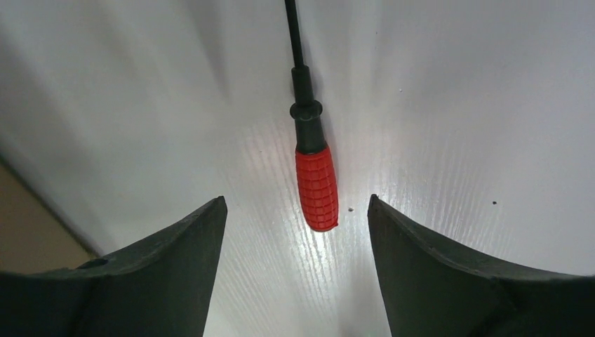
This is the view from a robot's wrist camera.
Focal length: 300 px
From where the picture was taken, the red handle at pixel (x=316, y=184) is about 0.166 m away.
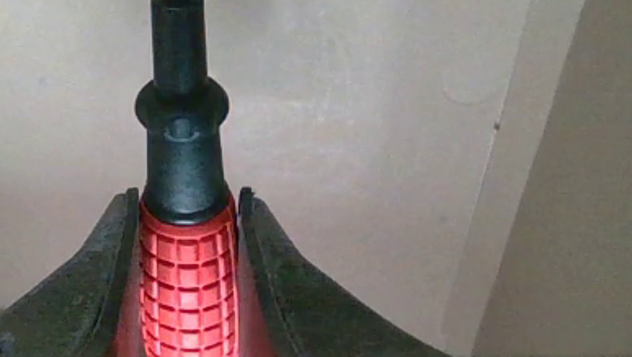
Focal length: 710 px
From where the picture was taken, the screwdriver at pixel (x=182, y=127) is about 0.119 m away.
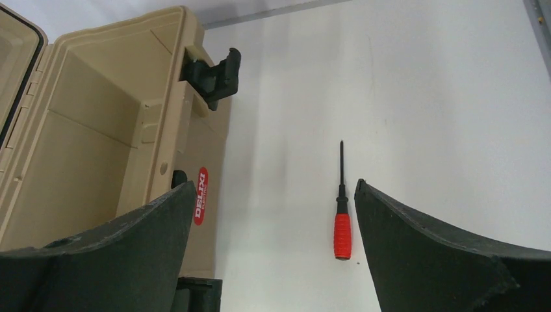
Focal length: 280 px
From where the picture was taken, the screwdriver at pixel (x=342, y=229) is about 0.356 m away.
